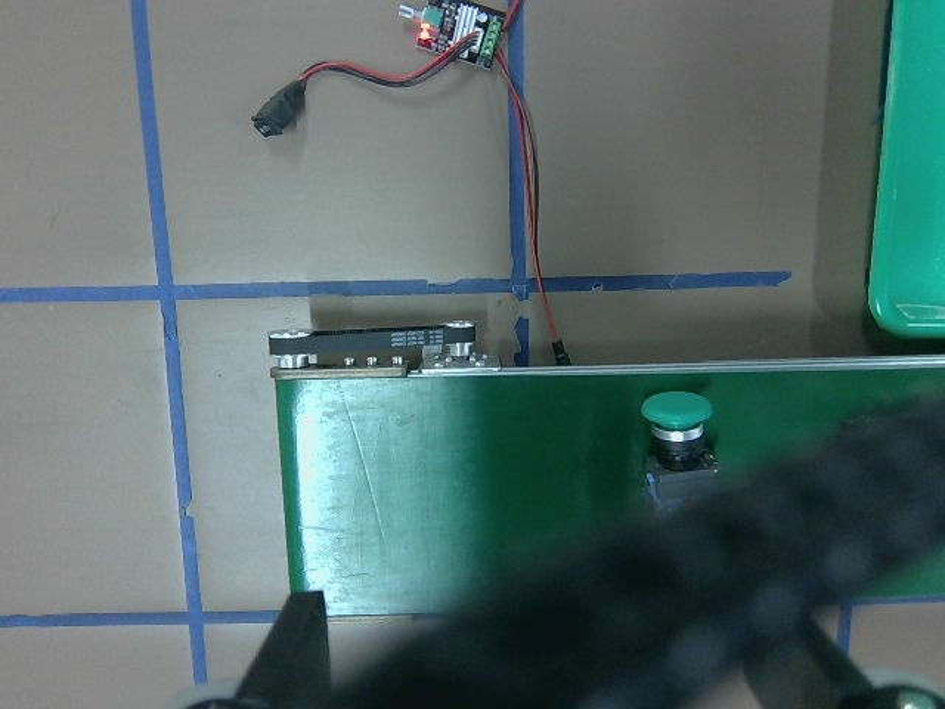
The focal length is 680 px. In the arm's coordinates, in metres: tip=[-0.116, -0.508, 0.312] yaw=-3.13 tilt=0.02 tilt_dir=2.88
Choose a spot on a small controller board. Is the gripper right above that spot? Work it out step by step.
Small controller board: at (451, 28)
Spot straight below the gripper: (491, 404)
Gap right in the image ≈ -0.020 m
Gap up in the image ≈ 0.232 m
Image right, in the arm's axes = (cos(yaw), sin(yaw)) = (cos(-3.13), sin(-3.13)) = (-1.000, -0.012)
Image up, in the arm's axes = (-sin(yaw), cos(yaw)) = (0.012, -1.000)
Move = gap right × image right + gap up × image up = -0.020 × (-1.000, -0.012) + 0.232 × (0.012, -1.000) = (0.023, -0.232) m
New position = tip + move = (-0.116, -0.508) + (0.023, -0.232) = (-0.093, -0.740) m
Distance to move = √(0.023² + (-0.232)²) = 0.233 m
Lined up (within 0.02 m)? 0.233 ≥ 0.02, so no
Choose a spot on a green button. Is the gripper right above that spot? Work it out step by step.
Green button: at (671, 409)
Spot straight below the gripper: (491, 404)
Gap right in the image ≈ 0.103 m
Gap up in the image ≈ -0.003 m
Image right, in the arm's axes = (cos(yaw), sin(yaw)) = (cos(-3.13), sin(-3.13)) = (-1.000, -0.012)
Image up, in the arm's axes = (-sin(yaw), cos(yaw)) = (0.012, -1.000)
Move = gap right × image right + gap up × image up = 0.103 × (-1.000, -0.012) + (-0.003) × (0.012, -1.000) = (-0.103, 0.002) m
New position = tip + move = (-0.116, -0.508) + (-0.103, 0.002) = (-0.219, -0.506) m
Distance to move = √((-0.103)² + 0.002²) = 0.103 m
Lined up (within 0.02 m)? 0.103 ≥ 0.02, so no
